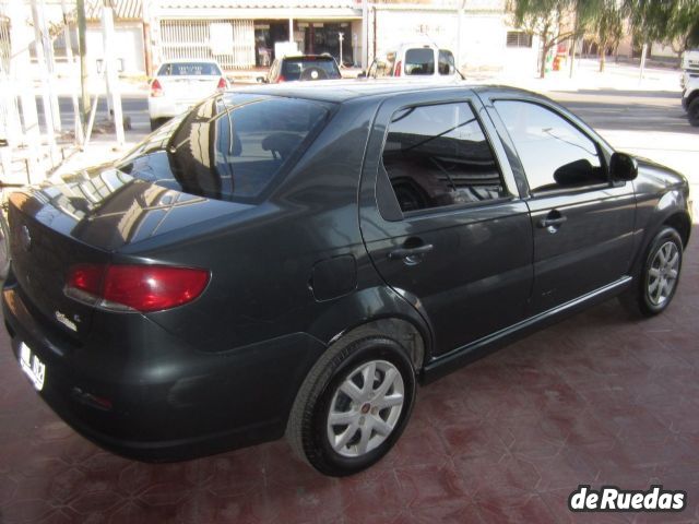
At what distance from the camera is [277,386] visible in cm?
242

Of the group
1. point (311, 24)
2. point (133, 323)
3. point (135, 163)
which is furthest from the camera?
point (311, 24)

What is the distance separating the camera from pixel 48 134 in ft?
29.3

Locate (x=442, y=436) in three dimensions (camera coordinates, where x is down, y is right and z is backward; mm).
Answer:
(866, 464, -3150)

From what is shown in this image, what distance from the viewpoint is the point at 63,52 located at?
108 ft

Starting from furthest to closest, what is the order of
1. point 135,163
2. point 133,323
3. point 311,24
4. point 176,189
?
point 311,24, point 135,163, point 176,189, point 133,323

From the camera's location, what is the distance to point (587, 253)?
3.70 m

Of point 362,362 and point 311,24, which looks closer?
point 362,362

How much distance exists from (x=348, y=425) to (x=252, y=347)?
0.66 metres

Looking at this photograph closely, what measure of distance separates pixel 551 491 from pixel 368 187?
1.54m

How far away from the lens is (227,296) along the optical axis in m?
2.25

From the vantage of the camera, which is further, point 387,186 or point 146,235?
point 387,186

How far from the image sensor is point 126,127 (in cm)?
1443

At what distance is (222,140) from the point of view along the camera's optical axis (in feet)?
9.75

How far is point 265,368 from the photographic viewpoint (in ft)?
7.77

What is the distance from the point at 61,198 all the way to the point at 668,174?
3.84 meters

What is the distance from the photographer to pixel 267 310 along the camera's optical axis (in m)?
2.34

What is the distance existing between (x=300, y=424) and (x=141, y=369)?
28.4 inches

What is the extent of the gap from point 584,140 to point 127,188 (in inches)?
105

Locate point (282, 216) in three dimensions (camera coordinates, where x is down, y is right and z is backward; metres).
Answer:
(-0.17, -0.25, -2.39)

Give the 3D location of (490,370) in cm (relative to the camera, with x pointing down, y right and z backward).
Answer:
(65, 85, -380)

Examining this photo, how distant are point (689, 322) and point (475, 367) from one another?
177 centimetres

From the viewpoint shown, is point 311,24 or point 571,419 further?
point 311,24
